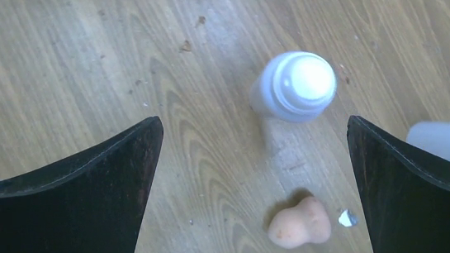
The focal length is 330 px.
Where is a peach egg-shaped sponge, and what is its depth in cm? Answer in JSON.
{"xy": [301, 224], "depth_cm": 27.2}
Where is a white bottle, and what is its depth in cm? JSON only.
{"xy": [296, 85], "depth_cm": 16.0}
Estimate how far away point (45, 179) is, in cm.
8.1
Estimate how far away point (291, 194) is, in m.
0.306
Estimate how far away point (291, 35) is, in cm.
32.0
